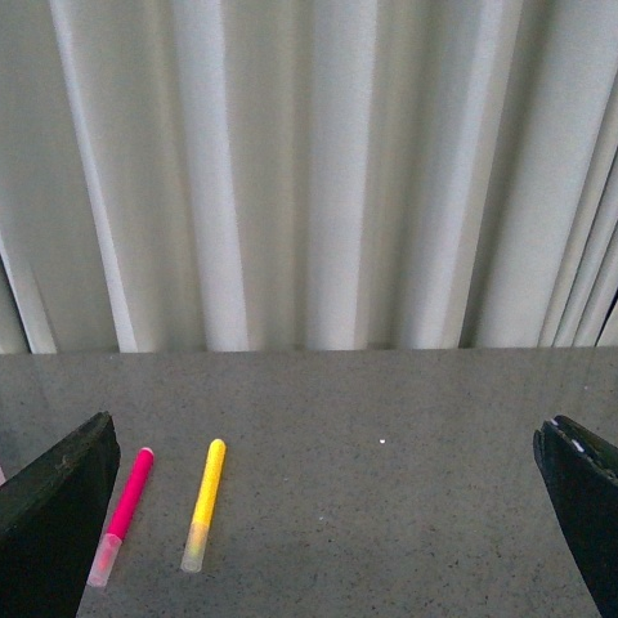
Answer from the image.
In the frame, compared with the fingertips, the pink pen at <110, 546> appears lower.
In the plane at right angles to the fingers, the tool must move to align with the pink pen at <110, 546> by 139 millimetres left and 286 millimetres down.
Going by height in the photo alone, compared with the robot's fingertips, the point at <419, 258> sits higher.
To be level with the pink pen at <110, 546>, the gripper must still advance 178 millimetres.
